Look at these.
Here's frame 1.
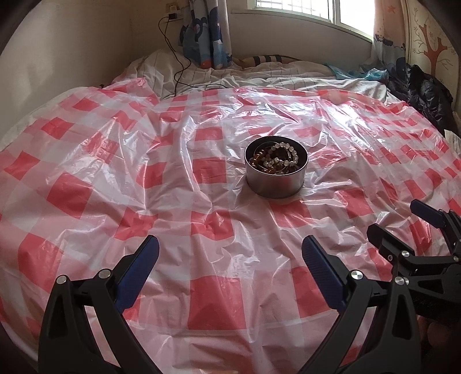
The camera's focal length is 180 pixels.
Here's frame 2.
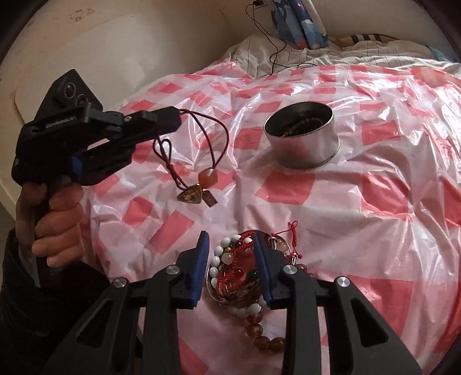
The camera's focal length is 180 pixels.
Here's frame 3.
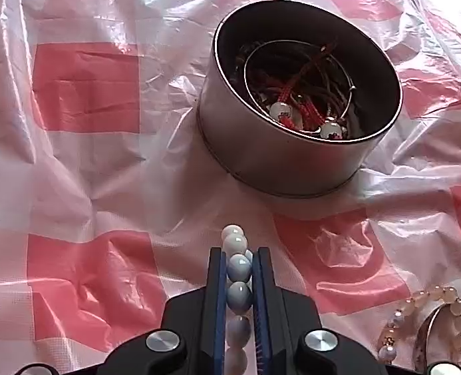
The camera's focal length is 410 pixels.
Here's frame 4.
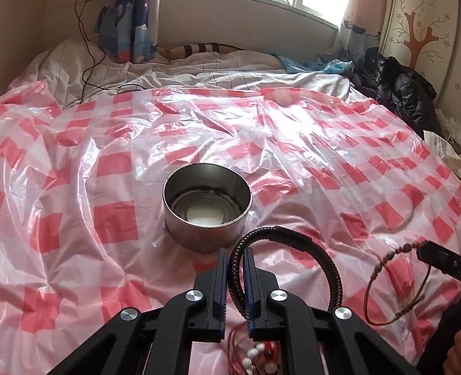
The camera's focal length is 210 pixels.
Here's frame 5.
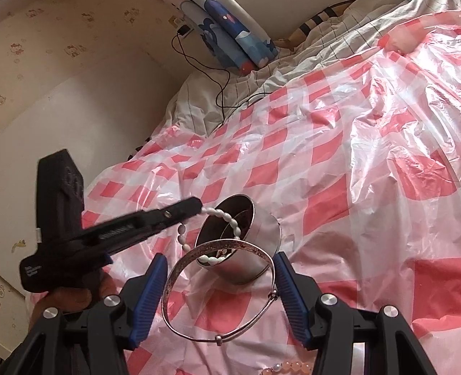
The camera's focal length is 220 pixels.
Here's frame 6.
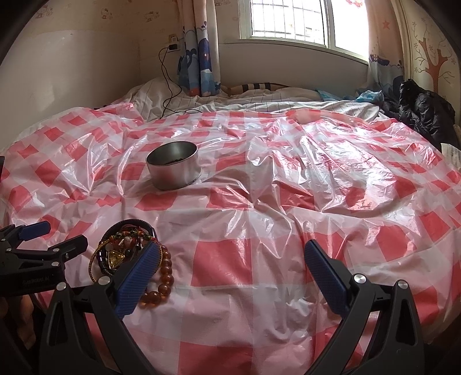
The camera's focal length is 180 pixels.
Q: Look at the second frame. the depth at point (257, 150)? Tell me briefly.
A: Approximately 278 millimeters.
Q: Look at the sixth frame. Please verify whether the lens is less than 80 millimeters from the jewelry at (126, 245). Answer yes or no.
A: No.
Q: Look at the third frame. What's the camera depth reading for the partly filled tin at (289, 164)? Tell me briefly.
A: 182 millimeters or so.
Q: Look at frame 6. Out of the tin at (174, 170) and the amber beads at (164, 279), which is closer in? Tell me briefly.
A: The amber beads is in front.
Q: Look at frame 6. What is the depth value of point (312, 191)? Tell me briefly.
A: That's 259 millimeters.
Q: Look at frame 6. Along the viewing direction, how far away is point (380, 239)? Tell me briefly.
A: Its depth is about 149 millimeters.
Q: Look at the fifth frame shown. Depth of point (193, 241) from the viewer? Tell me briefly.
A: 342 millimeters, roughly.
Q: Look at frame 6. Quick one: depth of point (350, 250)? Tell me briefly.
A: Maybe 142 millimeters.
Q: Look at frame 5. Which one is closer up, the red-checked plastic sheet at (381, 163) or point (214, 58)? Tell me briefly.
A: The red-checked plastic sheet at (381, 163) is nearer the lens.
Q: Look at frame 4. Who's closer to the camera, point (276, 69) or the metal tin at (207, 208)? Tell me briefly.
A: the metal tin at (207, 208)
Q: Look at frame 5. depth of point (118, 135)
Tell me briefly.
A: Roughly 857 millimeters.
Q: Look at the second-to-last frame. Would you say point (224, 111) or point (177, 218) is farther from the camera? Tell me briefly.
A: Point (224, 111) is the farther one.
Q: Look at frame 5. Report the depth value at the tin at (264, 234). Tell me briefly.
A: Roughly 223 millimeters.
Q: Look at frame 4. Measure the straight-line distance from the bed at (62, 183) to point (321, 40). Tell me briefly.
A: Best guess: 1529 millimeters.
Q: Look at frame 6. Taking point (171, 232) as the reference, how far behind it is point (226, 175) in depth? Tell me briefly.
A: 95 millimeters, approximately.
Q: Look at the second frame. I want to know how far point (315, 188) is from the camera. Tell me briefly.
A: 174 millimeters or so.
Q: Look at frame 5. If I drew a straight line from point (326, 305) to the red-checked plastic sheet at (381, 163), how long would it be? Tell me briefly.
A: ~171 millimeters
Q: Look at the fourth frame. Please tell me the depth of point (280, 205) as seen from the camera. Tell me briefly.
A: About 278 millimeters from the camera.
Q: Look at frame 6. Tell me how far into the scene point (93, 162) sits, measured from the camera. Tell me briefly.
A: Close to 351 millimeters.
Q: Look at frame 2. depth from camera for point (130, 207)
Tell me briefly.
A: Its depth is about 271 millimeters.
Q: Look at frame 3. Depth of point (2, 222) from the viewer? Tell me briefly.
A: Approximately 147 millimeters.
